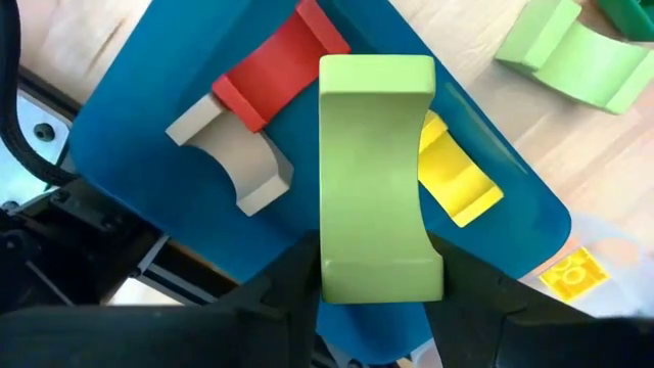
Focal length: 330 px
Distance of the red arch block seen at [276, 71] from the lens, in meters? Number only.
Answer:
0.155
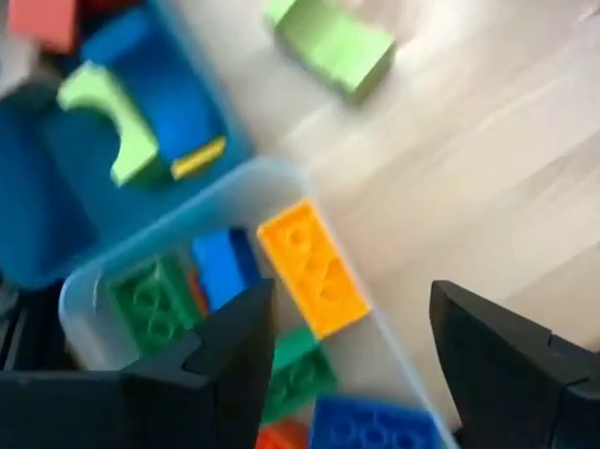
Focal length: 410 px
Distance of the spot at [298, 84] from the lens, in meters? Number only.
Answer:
0.228
